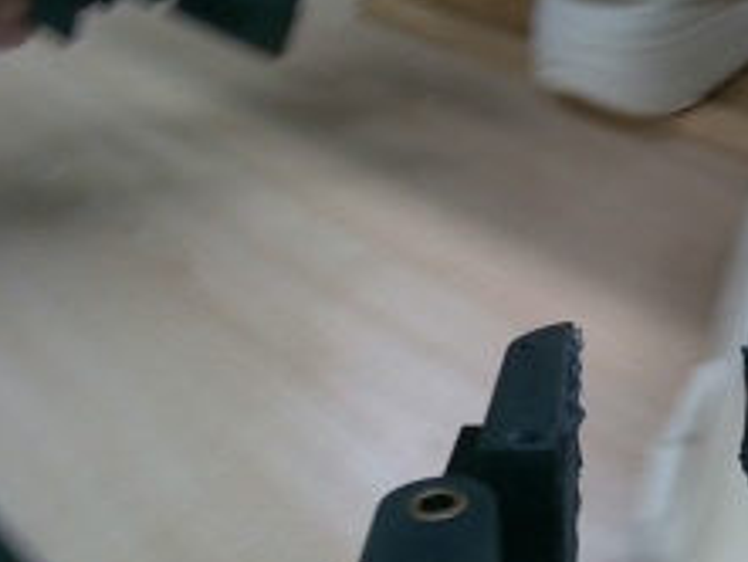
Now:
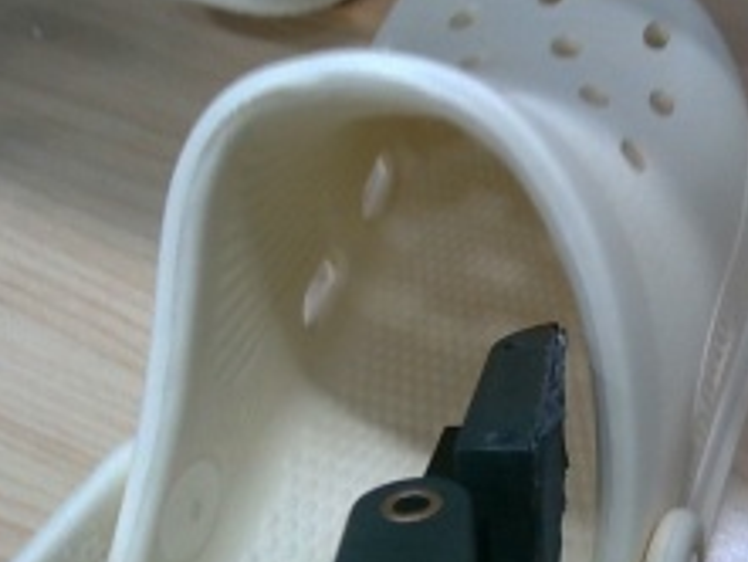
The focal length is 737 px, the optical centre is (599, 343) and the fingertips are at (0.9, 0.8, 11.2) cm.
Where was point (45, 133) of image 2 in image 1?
[450, 166]
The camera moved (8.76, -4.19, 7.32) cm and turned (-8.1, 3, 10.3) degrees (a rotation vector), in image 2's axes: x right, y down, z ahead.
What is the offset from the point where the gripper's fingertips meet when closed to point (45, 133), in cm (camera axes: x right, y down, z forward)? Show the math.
In image 1: (450, 166)
Lens distortion: small
Without the rotation = (450, 166) rotated by (8.1, -3, -10.3) degrees = (361, 84)
Parallax in x = 361 - 45 = 316 px
Pixels from centre = 361 - 599 = -238 px
Depth = (focal length × move right - pixels from centre × move ahead) / parallax = (737 × 8.76 - (-238) × 7.32) / 316 = (6456.12 - (-1742.16)) / 316 = 8198.28 / 316 = 25.9 cm
Right of the camera ≈ -19.7 cm
Down from the camera ≈ -7.5 cm
Offset = (right, down, depth) - fingertips = (-19.7, -7.5, 25.9) - (0.9, 0.8, 11.2) = (-20.6, -8.3, 14.7) cm
Between the fingers? no
